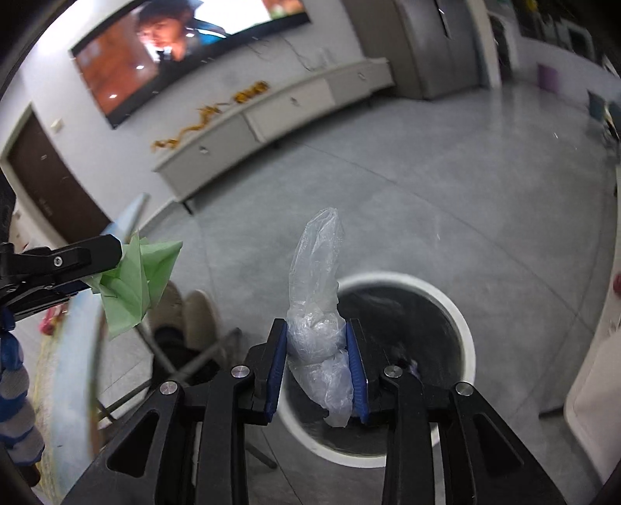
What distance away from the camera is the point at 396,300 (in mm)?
325

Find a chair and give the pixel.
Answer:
(588,401)

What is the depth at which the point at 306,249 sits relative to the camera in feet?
0.40

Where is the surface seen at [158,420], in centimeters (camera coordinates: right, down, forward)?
(-5.1, 5.0, 5.2)

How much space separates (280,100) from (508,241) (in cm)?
139.5

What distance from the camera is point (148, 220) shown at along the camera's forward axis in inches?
58.43

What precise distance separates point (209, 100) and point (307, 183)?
0.99 meters

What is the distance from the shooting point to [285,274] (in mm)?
750

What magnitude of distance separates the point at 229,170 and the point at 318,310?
175.8 centimetres

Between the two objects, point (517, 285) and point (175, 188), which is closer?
point (517, 285)

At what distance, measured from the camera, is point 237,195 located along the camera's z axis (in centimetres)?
126.1

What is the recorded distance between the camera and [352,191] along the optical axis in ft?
2.94

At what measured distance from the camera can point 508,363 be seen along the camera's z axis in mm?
360

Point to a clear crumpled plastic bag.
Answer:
(316, 295)

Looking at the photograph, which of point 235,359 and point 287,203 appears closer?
point 235,359

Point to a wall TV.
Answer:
(175, 43)

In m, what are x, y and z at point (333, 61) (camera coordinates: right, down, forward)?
(0.135, -1.570, 1.358)

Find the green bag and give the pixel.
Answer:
(136,284)

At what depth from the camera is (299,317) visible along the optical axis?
4.53 inches

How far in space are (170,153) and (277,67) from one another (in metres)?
0.96

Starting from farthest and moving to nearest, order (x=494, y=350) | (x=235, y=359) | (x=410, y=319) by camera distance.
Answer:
(x=235, y=359)
(x=494, y=350)
(x=410, y=319)
